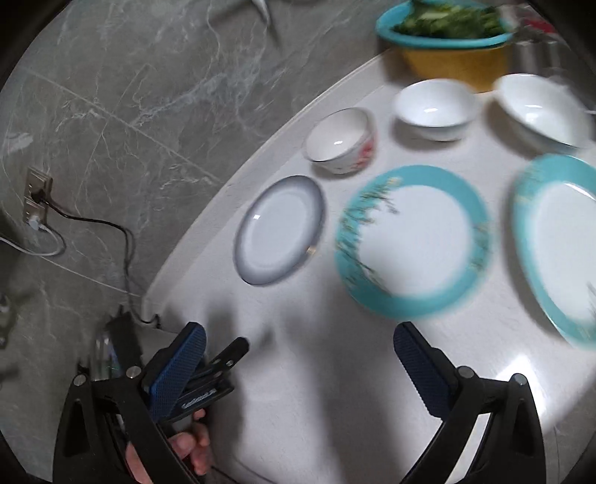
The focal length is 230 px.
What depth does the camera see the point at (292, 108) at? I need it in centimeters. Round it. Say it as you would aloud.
thirty-three centimetres

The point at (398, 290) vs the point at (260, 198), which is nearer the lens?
the point at (398, 290)

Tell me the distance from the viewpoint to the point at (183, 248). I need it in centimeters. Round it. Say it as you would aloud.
forty-seven centimetres

